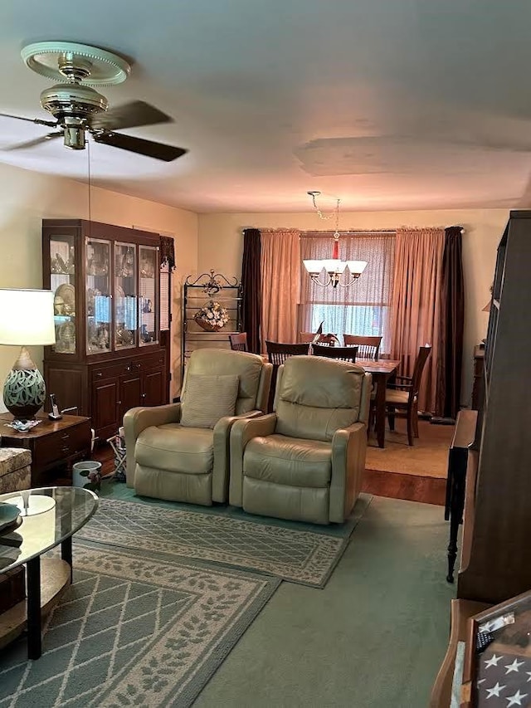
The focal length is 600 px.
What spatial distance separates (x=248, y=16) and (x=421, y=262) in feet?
17.3

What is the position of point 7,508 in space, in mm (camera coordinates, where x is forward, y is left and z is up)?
(2551, 1094, -655)

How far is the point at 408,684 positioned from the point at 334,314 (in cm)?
542

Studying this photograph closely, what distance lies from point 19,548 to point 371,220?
5.76 metres

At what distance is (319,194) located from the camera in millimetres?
5738

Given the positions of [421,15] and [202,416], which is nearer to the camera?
[421,15]

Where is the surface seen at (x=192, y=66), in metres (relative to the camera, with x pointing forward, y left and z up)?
(2.48, 0.30, 1.18)

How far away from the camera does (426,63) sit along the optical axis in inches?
93.5

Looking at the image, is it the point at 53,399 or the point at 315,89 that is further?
the point at 53,399

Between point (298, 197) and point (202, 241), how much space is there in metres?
2.21

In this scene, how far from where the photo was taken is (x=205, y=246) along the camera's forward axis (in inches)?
311

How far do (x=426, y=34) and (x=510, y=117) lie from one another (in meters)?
1.19

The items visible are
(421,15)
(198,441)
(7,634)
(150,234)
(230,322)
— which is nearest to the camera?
(421,15)

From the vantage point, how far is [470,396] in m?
6.89

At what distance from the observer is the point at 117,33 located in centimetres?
216

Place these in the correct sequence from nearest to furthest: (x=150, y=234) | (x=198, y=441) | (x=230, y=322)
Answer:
(x=198, y=441) → (x=150, y=234) → (x=230, y=322)

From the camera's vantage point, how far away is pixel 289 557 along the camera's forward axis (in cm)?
337

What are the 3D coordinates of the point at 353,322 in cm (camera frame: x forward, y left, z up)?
(737, -108, 39)

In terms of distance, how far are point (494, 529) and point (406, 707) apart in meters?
0.80

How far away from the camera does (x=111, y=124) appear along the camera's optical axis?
135 inches

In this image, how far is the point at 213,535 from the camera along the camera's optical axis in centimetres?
362

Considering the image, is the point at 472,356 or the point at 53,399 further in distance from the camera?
the point at 472,356

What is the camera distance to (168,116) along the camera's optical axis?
3.22 meters
